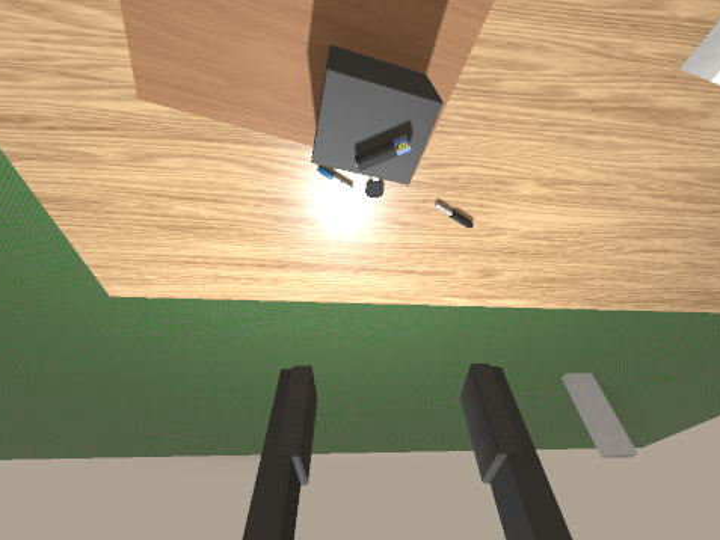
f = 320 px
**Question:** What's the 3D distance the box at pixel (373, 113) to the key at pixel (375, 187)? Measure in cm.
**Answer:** 14.3 cm

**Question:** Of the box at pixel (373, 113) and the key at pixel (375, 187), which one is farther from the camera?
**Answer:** the key

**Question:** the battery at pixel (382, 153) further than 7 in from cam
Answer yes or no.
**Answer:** yes

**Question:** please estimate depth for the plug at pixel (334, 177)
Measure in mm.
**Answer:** 399 mm

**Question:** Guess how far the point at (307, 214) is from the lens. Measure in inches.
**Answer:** 17.6 in

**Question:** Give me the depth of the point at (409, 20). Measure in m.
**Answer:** 0.297 m

